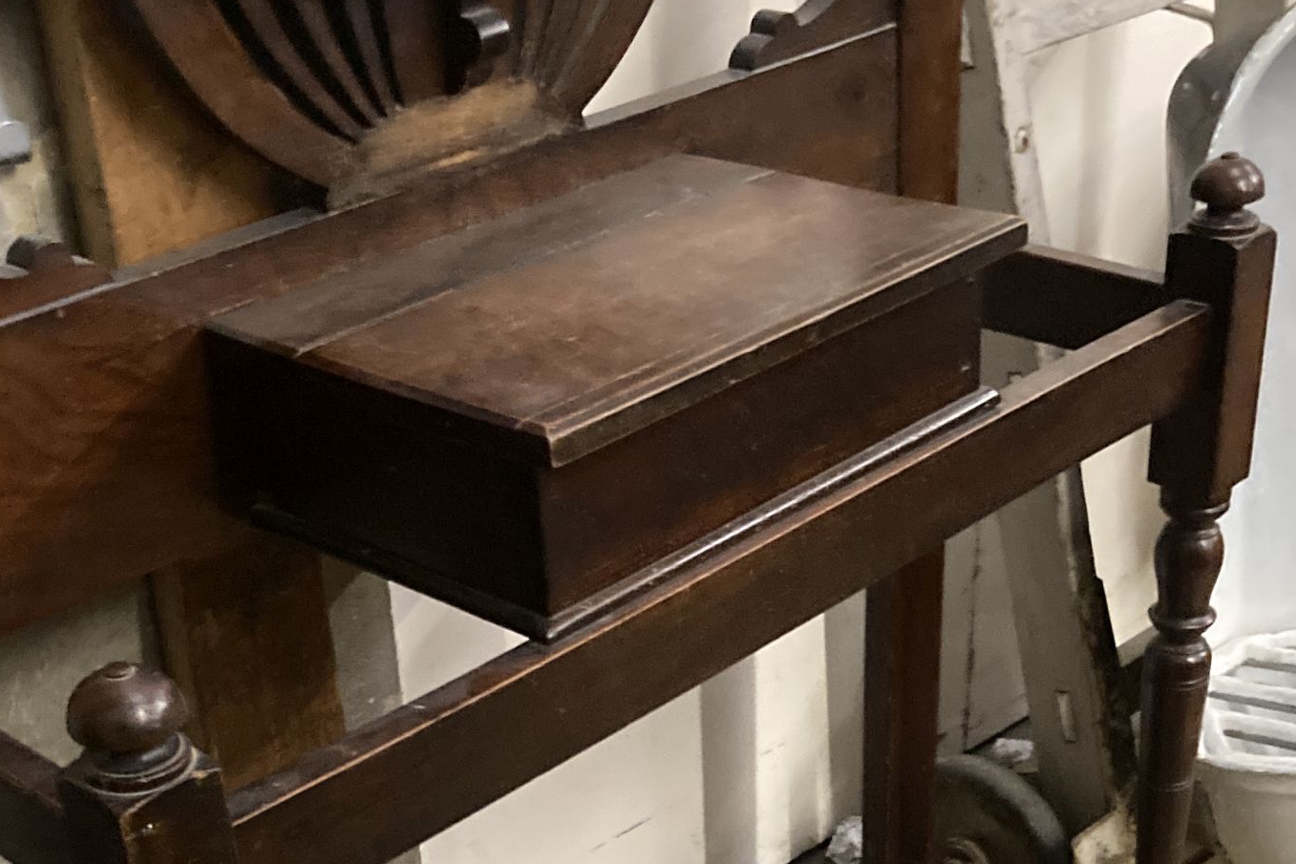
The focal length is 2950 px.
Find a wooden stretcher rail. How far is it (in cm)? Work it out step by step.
Location: (584, 664)
Edges: (14, 858), (1206, 369)
Size in the image = √((1206 - 14)² + (858 - 369)²) = 1288 px
True size ≈ 71.3 cm
Distance from the camera = focal length · true size / size in the image = 2950 · 71.3 / 1288 = 163.3 cm
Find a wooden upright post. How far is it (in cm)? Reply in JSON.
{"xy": [1183, 617], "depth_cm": 213.2}
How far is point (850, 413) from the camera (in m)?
1.747
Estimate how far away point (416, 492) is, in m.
1.624
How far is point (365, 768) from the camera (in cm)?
154.3
